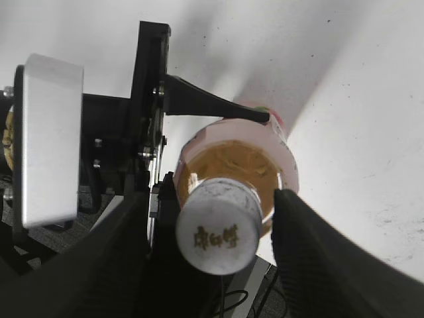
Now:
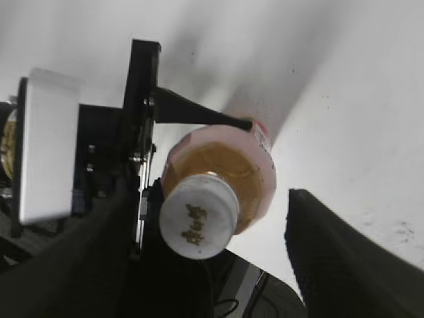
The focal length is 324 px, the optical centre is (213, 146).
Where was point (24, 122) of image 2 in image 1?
[23, 117]
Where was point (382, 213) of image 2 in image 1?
[403, 209]
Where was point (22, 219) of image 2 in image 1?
[26, 223]
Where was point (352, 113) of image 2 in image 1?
[375, 103]
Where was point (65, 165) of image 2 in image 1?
[68, 164]
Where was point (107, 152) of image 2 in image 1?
[115, 146]
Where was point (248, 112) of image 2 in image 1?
[263, 101]
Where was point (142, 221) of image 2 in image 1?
[152, 218]
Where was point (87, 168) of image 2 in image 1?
[94, 164]
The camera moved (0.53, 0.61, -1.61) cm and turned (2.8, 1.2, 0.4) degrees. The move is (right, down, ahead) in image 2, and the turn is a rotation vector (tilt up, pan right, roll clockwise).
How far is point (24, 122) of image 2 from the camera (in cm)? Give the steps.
In image 1: (23, 117)
Lens distortion: small
Without the rotation = (23, 117) rotated by (-2.8, -1.2, -0.4) degrees = (14, 134)
Parallax in y = 134 - 122 = 12 px
Pixels from centre = 134 - 146 = -12 px
Depth = (focal length · move down - pixels from centre · move ahead) / parallax = (324 · 0.61 - (-12) · (-1.61)) / 12 = (197.64 - 19.32) / 12 = 178.32 / 12 = 14.9 cm
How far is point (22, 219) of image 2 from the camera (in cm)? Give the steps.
In image 1: (26, 223)
Lens distortion: small
Without the rotation = (26, 223) rotated by (-2.8, -1.2, -0.4) degrees = (15, 242)
Parallax in y = 242 - 219 = 23 px
Pixels from centre = 242 - 146 = 96 px
Depth = (focal length · move down - pixels from centre · move ahead) / parallax = (324 · 0.61 - 96 · (-1.61)) / 23 = (197.64 - (-154.56)) / 23 = 352.2 / 23 = 15.3 cm
